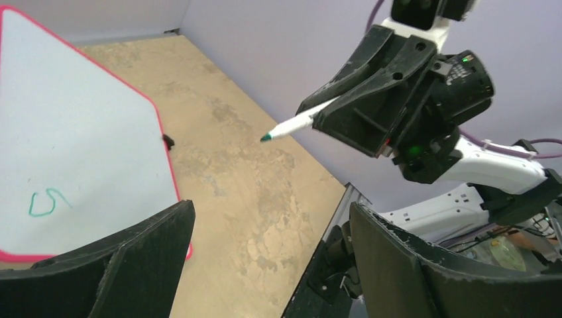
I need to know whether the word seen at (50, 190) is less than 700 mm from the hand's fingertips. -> Yes
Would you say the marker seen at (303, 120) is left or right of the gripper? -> Right
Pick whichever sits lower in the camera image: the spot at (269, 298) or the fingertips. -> The spot at (269, 298)
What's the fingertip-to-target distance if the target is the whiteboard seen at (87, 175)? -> Approx. 311 mm
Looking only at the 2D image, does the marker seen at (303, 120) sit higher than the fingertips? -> Yes
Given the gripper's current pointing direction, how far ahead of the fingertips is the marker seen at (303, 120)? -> Approx. 58 mm
